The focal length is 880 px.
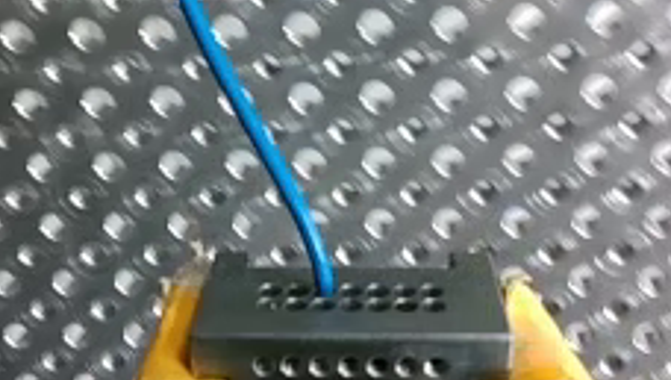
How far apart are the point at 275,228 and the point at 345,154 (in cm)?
3.3

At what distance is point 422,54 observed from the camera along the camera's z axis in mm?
240

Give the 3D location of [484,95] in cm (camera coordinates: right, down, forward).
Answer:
(4.1, -2.6, 24.3)

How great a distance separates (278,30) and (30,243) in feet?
0.346

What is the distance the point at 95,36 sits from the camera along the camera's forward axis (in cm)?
24.6

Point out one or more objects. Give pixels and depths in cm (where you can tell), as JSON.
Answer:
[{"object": "grey connector", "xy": [351, 331], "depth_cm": 11.4}, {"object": "blue cable", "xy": [207, 39]}]

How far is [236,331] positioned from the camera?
0.377ft

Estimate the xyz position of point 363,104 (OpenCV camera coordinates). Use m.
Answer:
(0.008, -0.024, 0.248)

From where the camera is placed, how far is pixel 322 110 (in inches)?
9.82

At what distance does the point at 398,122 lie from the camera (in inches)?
9.80

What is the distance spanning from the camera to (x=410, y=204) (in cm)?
25.9

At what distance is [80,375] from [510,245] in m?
0.148

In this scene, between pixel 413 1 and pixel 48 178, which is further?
pixel 48 178

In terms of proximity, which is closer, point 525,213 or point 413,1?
point 413,1

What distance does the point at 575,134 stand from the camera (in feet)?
0.807

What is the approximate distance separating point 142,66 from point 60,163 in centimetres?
4.1

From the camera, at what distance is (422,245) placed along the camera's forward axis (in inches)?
10.46
